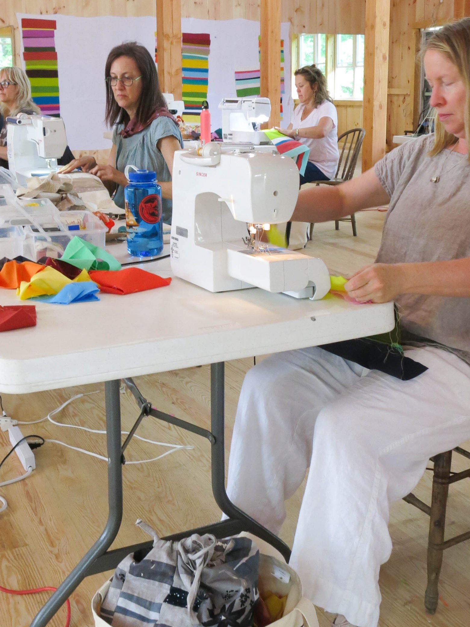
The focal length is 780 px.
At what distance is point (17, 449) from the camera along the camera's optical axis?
8.12ft

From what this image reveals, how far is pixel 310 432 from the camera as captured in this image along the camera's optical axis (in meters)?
1.73

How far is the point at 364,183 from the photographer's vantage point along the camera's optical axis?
1.93 m

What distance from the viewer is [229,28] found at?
9.51 metres

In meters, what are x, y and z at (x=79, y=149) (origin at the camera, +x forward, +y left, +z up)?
(8.94, 1.81, 1.91)

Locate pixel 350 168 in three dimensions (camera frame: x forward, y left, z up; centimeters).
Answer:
(626, -94, 118)

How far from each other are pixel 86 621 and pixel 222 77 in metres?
8.63

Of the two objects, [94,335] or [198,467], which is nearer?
[94,335]

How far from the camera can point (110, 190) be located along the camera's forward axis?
3.53 m

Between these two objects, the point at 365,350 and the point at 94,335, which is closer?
the point at 94,335

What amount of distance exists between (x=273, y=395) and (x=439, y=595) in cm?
63

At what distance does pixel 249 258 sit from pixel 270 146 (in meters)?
0.28

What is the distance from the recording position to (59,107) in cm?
875

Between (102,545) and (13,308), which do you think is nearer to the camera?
(13,308)

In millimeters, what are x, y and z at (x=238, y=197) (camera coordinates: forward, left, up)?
(1422, -7, 215)

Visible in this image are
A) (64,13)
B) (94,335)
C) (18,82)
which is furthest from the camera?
(64,13)

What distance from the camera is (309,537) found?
1486 millimetres

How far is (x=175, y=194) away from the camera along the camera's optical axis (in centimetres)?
161

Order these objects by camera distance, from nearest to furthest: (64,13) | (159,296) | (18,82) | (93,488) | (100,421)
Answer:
(159,296), (93,488), (100,421), (18,82), (64,13)

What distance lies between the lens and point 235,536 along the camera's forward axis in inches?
58.6

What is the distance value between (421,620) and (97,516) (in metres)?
0.89

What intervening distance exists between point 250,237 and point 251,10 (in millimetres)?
8838

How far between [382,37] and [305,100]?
0.97 meters
